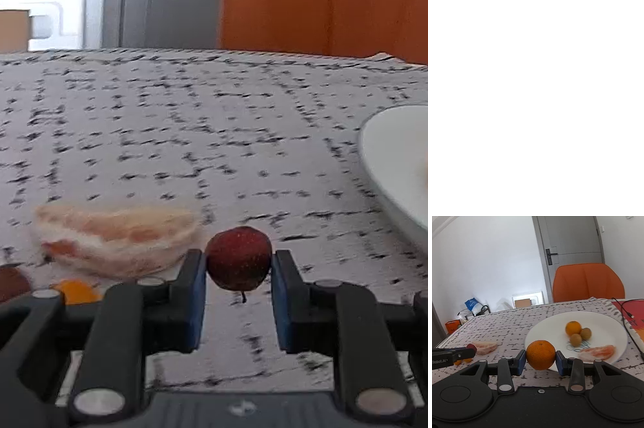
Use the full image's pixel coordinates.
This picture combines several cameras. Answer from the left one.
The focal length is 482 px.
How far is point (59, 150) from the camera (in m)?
0.302
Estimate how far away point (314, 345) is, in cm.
9.6
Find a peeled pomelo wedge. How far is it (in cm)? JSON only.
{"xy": [117, 237], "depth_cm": 21.7}
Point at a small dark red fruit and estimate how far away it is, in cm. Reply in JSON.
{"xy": [238, 257], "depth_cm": 14.2}
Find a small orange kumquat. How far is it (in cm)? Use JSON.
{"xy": [75, 290], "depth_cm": 18.6}
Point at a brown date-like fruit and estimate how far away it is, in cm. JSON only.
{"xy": [7, 285], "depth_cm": 18.2}
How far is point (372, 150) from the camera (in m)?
0.301
